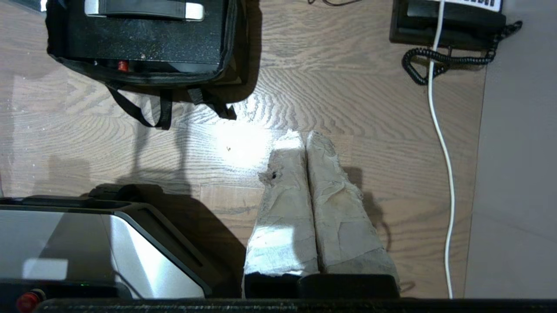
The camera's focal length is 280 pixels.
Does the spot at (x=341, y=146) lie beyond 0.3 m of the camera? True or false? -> true
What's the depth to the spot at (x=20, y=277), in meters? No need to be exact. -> Somewhere near 0.41 m.
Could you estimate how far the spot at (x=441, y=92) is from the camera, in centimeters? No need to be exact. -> 63 cm.
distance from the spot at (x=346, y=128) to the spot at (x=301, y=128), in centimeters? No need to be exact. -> Roughly 10 cm in a straight line.
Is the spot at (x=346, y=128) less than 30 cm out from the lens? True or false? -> false
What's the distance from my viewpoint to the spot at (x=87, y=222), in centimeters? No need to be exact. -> About 40 cm from the camera.
